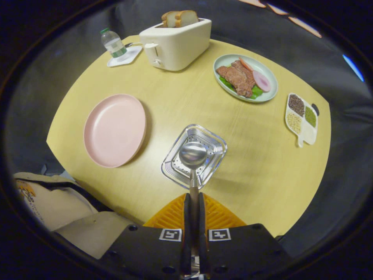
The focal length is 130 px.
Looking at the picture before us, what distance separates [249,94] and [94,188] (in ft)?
1.79

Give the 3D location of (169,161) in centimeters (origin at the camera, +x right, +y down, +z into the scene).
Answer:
(-4.0, 5.9, 29.6)

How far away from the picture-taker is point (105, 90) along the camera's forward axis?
0.35 meters

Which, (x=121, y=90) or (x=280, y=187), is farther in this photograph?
(x=121, y=90)

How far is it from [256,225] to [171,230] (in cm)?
5.7

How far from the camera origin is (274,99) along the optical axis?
29.6 centimetres

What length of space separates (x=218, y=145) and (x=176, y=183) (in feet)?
0.47

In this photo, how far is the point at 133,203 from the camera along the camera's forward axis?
0.29 meters

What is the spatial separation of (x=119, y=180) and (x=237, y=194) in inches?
12.56

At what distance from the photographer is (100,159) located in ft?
0.95

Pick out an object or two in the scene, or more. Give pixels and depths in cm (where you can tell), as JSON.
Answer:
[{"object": "white coaster", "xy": [125, 57]}, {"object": "white divided dish", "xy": [305, 134], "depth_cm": 25.5}, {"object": "spoon", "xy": [193, 159], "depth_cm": 18.6}, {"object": "pale green oval plate", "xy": [271, 83], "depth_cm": 29.1}, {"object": "pink plate", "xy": [115, 130], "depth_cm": 31.4}, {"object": "wire cutlery holder", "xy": [213, 142]}]

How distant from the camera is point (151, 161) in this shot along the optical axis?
30.3 cm

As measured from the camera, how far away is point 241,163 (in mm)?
282

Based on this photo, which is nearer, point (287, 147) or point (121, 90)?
point (287, 147)

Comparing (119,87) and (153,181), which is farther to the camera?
(119,87)

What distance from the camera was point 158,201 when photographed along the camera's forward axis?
28.9 centimetres

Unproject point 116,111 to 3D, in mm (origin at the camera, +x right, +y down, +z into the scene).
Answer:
(-199, -95, 318)

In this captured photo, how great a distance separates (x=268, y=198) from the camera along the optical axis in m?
0.26
